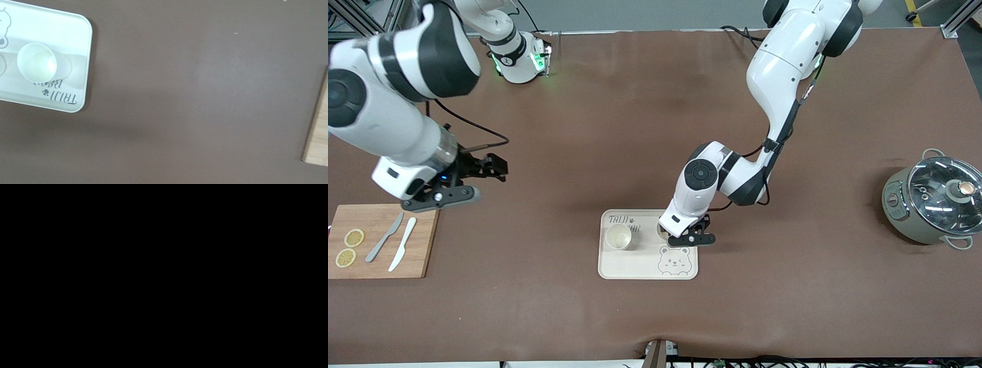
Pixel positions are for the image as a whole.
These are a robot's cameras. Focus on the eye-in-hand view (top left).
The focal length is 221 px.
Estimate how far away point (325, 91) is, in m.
0.508
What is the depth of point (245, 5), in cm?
48.5
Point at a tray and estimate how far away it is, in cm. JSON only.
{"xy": [68, 100], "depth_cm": 52.0}
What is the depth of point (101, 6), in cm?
48.5
